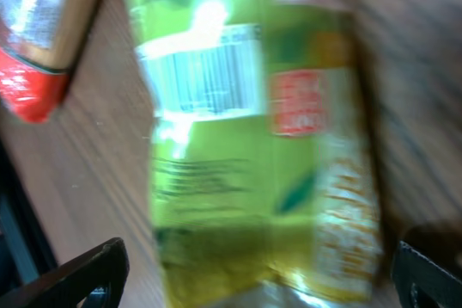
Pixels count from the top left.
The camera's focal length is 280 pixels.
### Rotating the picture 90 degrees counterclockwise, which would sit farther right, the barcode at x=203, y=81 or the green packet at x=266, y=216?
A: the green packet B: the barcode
A

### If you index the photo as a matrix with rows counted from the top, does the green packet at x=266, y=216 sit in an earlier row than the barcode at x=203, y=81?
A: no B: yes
A

